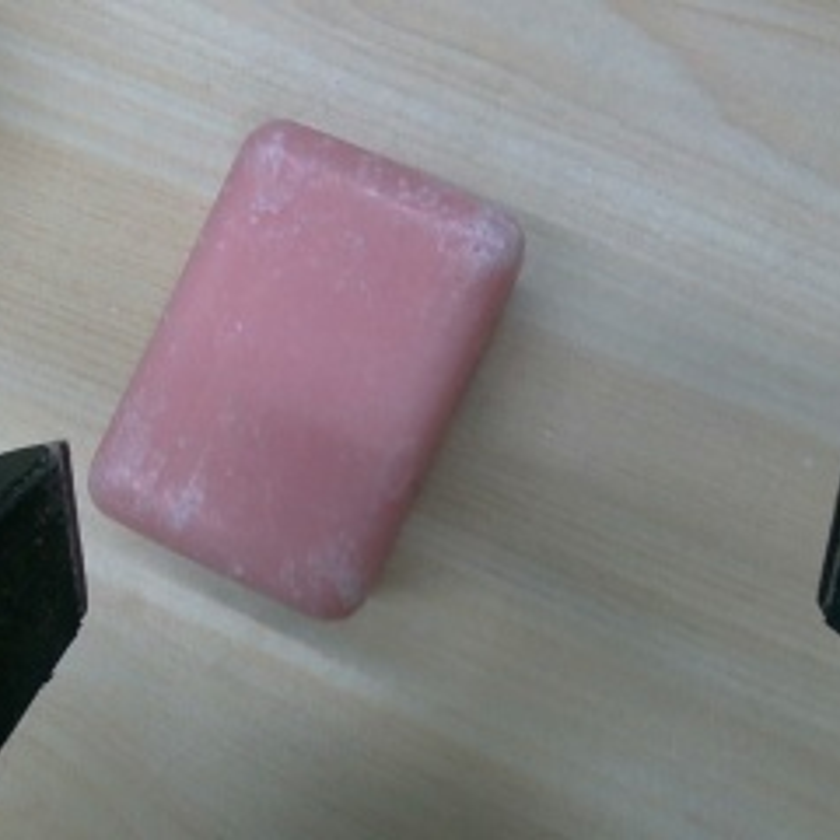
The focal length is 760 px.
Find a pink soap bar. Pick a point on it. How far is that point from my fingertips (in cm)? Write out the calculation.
Where the fingertips would meet: at (440, 463), depth ≈ 11.2 cm
Pink soap bar: at (334, 313), depth ≈ 12.6 cm
Ahead = object depth − fingertip depth = 12.6 − 11.2 = 1.4 cm
Right of the fingertips ≈ -1.6 cm
Down from the fingertips ≈ -2.4 cm
Total distance = √(ahead² + right² + down²) = √(1.4² + (-1.6)² + (-2.4)²) = 3.2 cm
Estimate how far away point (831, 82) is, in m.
0.150
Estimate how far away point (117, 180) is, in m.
0.162
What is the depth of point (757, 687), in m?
0.144
